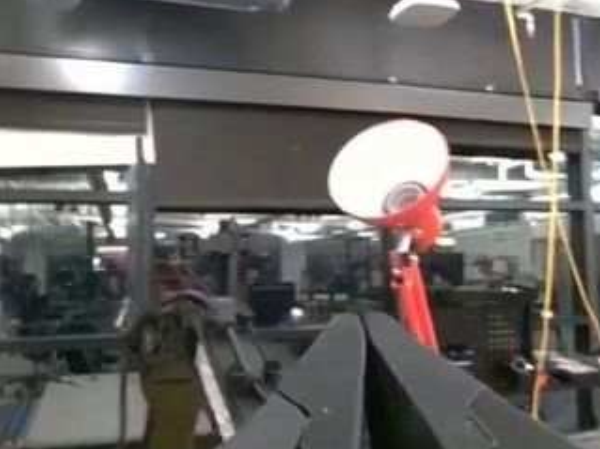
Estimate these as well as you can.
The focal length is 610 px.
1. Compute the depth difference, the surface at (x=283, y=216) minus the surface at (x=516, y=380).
From the camera, the surface at (x=283, y=216) is more distant than the surface at (x=516, y=380) by 126 cm.
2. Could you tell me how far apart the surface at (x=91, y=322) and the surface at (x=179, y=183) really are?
Measured point to point, the surface at (x=91, y=322) and the surface at (x=179, y=183) are 92 cm apart.
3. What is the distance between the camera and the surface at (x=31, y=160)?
The distance between the lens and the surface at (x=31, y=160) is 336 cm.
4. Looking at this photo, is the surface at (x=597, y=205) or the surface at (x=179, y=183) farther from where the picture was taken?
Between the surface at (x=597, y=205) and the surface at (x=179, y=183), the more distant from the lens is the surface at (x=597, y=205).
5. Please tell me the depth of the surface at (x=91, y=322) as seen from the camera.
In this image, the depth of the surface at (x=91, y=322) is roughly 337 cm.
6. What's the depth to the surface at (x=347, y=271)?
The surface at (x=347, y=271) appears at a camera distance of 376 cm.
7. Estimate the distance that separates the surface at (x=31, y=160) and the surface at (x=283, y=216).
The real-world distance between the surface at (x=31, y=160) and the surface at (x=283, y=216) is approximately 146 cm.
